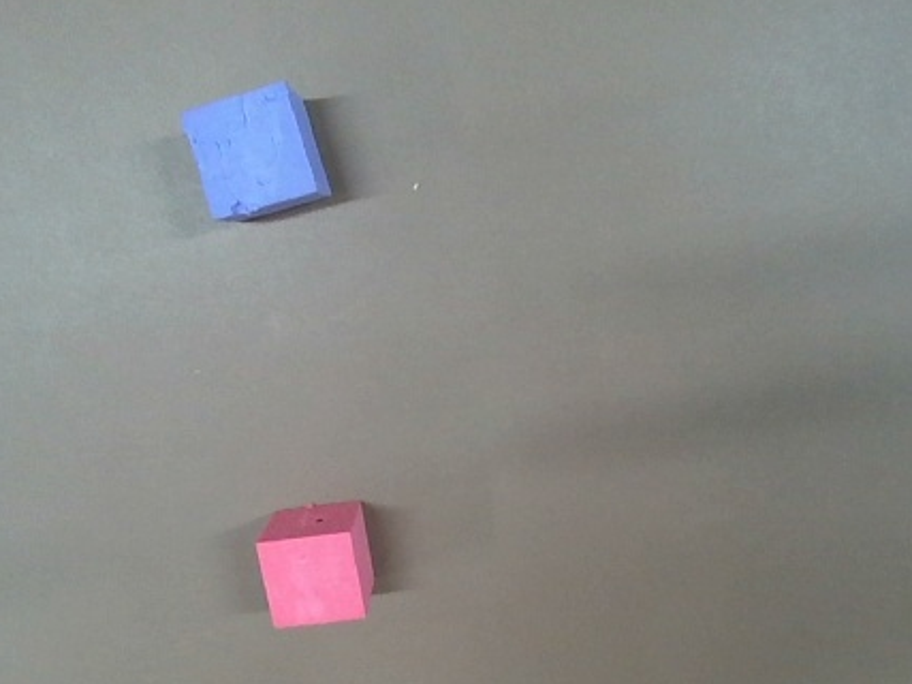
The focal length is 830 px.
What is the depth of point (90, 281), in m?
0.526
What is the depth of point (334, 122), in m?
0.501
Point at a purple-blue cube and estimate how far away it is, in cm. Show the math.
Position in the image: (253, 152)
Edges: (237, 94), (274, 212)
Apparent size = √((274 - 237)² + (212 - 94)²) = 124 px
True size ≈ 6.4 cm
Distance = focal length · true size / apparent size = 830 · 6.4 / 124 = 42.8 cm
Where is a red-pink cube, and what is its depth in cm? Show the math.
Position in the image: (315, 569)
Edges: (307, 508), (325, 622)
Apparent size = √((325 - 307)² + (622 - 508)²) = 115 px
True size ≈ 7.7 cm
Distance = focal length · true size / apparent size = 830 · 7.7 / 115 = 55.6 cm
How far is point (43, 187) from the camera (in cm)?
51.1
